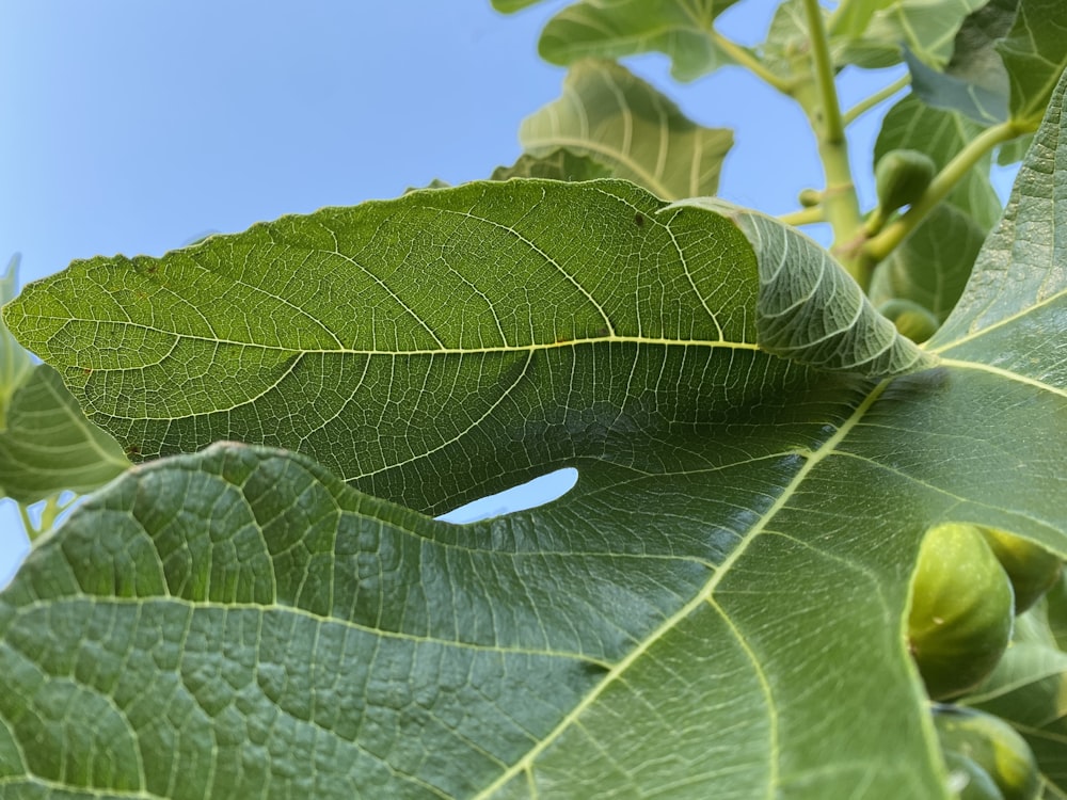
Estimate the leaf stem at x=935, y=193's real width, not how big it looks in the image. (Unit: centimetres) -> Looks like 0.6 centimetres.
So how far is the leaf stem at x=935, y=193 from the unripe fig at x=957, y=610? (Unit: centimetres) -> They're about 23.2 centimetres apart.
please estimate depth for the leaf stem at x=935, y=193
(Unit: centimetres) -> Its depth is about 50.4 centimetres.
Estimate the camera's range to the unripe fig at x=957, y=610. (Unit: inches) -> It's 12.3 inches away.
